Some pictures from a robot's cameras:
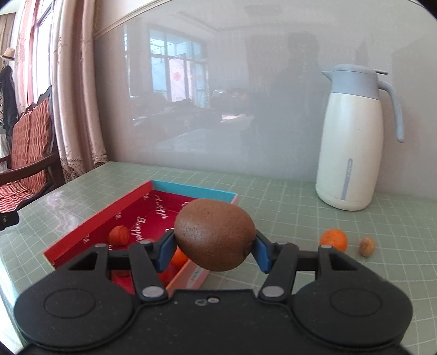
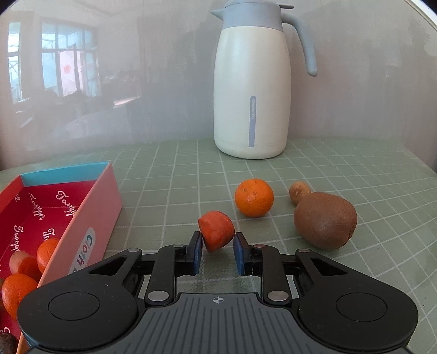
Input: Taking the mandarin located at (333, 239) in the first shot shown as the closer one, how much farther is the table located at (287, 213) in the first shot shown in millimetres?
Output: 116 millimetres
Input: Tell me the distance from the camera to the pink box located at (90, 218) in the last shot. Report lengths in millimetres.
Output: 139 millimetres
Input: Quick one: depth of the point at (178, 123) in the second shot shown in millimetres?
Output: 391 millimetres
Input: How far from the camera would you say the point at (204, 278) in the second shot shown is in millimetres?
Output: 145 millimetres
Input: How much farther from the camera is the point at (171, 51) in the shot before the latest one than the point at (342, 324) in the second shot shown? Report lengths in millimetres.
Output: 425 millimetres
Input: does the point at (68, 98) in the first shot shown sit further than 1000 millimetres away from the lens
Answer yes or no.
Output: no
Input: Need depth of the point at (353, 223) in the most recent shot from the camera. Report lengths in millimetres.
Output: 138 millimetres
